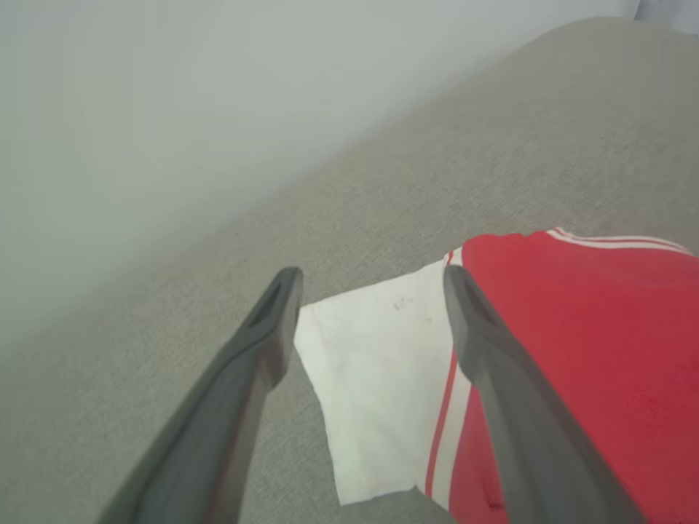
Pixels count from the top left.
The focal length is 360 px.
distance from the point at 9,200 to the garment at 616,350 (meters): 0.523
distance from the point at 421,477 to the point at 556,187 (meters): 0.245
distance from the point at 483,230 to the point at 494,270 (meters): 0.055
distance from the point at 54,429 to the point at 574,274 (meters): 0.372
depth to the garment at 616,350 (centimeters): 17.7
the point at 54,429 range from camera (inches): 10.6
